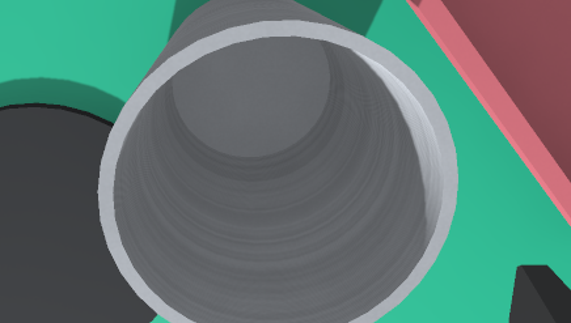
camera depth of the coaster at [21, 233] (millimetres) = 267
the cup at [275, 178] z-depth (millimetres) = 254
the spot at [16, 293] range from camera (millimetres) = 274
camera depth of the spot at [56, 234] (millimetres) = 269
